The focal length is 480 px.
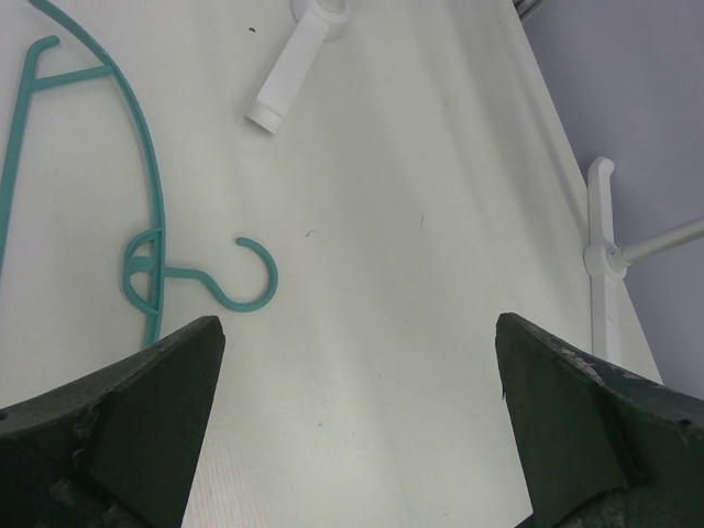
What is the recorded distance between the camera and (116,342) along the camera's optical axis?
0.309 m

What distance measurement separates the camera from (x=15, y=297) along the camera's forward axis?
0.288 metres

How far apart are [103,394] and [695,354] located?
2.631ft

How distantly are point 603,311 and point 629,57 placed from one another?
1.268 ft

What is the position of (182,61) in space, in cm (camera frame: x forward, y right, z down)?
(40.1, -14.3, -17.1)

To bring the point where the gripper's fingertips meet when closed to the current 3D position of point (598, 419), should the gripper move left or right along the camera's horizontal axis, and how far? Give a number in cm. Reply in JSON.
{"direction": "right", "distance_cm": 4.1}

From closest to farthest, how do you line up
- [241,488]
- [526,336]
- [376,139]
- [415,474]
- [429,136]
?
[526,336] → [241,488] → [415,474] → [376,139] → [429,136]

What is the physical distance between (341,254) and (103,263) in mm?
190

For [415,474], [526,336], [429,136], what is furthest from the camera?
[429,136]

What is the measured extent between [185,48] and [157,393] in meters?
0.385

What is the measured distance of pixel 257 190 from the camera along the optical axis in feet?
1.319

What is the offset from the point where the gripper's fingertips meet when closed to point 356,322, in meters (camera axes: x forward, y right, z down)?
(0.265, 0.002, 0.032)

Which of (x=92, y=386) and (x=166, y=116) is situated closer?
(x=92, y=386)

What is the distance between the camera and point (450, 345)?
1.522 feet

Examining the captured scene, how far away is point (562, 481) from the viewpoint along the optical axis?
0.323 feet

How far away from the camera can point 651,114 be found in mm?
674

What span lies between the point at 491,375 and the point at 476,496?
11.6 centimetres

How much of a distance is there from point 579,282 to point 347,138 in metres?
0.372

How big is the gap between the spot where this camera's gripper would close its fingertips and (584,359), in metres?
0.068

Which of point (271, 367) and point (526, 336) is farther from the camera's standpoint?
point (271, 367)

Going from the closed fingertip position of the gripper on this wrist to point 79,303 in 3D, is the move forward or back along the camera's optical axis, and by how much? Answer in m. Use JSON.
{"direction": "forward", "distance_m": 0.156}

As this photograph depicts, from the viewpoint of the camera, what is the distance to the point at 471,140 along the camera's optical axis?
58.9 centimetres

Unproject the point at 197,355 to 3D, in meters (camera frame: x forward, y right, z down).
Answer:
(0.126, -0.040, 0.024)

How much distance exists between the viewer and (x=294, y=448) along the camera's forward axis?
1.149ft

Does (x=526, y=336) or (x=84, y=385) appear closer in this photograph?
(x=84, y=385)

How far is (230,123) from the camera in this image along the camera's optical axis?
408 millimetres

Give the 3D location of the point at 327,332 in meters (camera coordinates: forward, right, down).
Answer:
(0.395, -0.020, 0.057)
